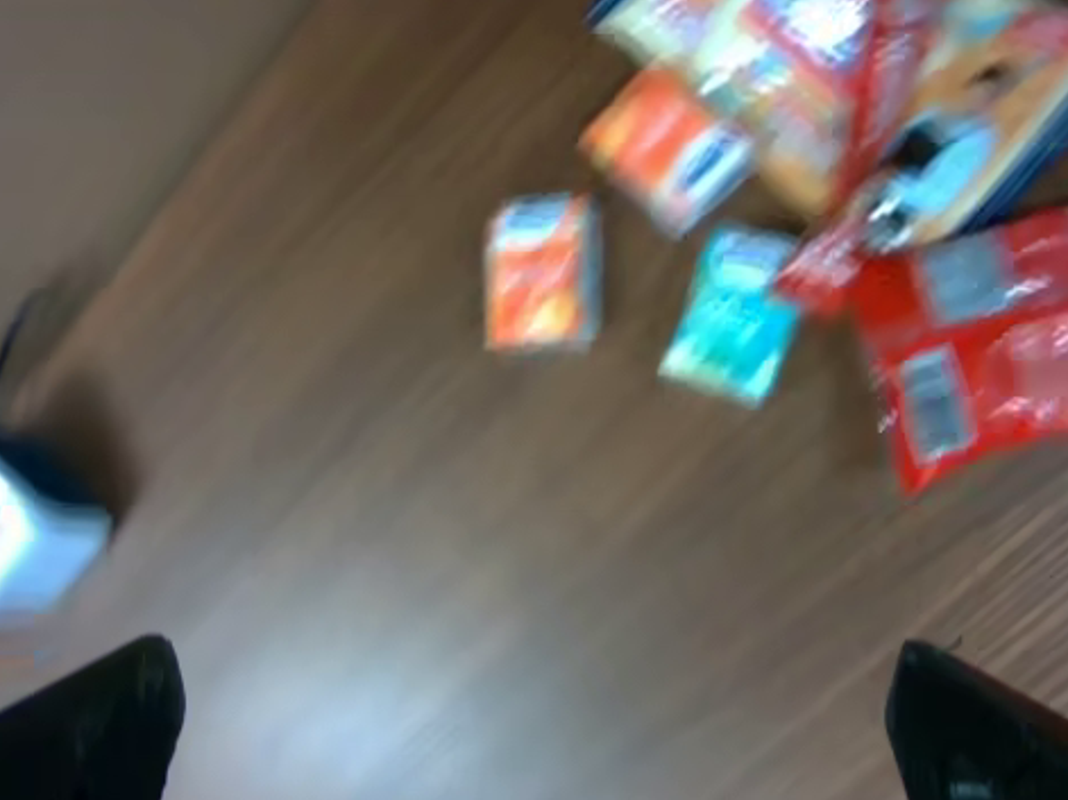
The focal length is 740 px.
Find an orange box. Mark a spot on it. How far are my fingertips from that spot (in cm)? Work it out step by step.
Where the fingertips would meet: pixel (533, 674), depth ≈ 9.5 cm
Orange box: pixel (545, 295), depth ≈ 38.3 cm
Ahead = object depth − fingertip depth = 38.3 − 9.5 = 28.8 cm
Right of the fingertips ≈ 0.6 cm
Down from the fingertips ≈ -9.1 cm
Distance = √(ahead² + right² + down²) = √(28.8² + 0.6² + (-9.1)²) = 30.2 cm
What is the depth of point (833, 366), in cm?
36.2
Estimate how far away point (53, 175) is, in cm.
46.0
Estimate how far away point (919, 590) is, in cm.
34.1
